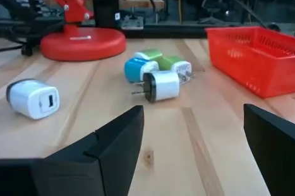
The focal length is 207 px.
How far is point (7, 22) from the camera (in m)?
0.47
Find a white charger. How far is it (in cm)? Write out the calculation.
Pixel: (34, 98)
Edges: (25, 115), (39, 81)
Apparent size = sqrt((39 - 25)**2 + (115 - 81)**2) = 37 px
Actual size ~ 3.4 cm
Depth = focal length * actual size / apparent size = 207 * 3.4 / 37 = 19.0 cm
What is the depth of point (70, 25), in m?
0.37
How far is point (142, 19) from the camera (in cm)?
54.5
